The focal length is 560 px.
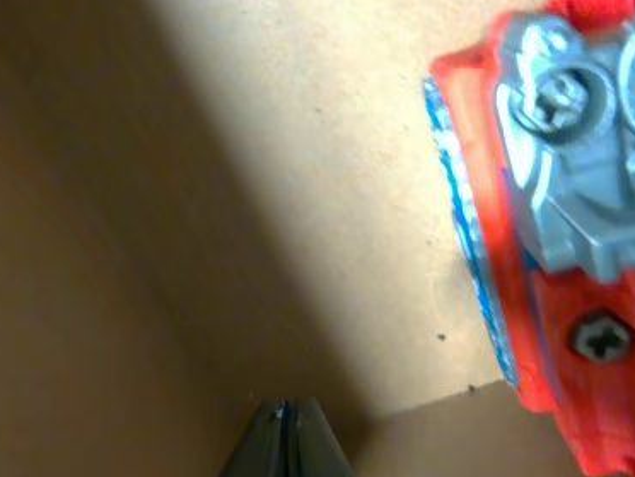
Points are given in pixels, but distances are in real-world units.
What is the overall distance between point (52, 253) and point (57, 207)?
0.014 meters

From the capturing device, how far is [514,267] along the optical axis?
0.115 metres

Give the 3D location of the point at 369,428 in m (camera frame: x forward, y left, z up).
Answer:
(0.182, -0.017, -0.062)

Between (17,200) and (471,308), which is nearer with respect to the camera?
(17,200)

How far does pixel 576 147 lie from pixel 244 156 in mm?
88

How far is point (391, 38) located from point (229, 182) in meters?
0.057

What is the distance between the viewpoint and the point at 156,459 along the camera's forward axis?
5.73 inches

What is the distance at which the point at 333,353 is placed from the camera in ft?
0.574

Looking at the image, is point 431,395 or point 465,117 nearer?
point 465,117

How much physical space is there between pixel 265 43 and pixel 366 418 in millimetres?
121

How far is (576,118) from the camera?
0.088 meters

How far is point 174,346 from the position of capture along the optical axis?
170 mm

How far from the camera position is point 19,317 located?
12.6cm

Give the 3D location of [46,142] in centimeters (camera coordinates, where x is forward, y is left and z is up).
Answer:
(14.9, 7.5, 2.7)

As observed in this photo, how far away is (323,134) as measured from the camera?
148 millimetres

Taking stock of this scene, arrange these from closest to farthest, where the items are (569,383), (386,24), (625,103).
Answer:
(625,103)
(569,383)
(386,24)

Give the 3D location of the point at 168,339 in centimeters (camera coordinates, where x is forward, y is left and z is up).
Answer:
(16.8, 4.6, -3.1)

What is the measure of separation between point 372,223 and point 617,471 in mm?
81

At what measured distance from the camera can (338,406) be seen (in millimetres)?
183

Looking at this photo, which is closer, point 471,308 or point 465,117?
point 465,117

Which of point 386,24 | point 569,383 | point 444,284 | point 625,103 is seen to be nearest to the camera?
point 625,103

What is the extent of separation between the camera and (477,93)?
0.343 ft
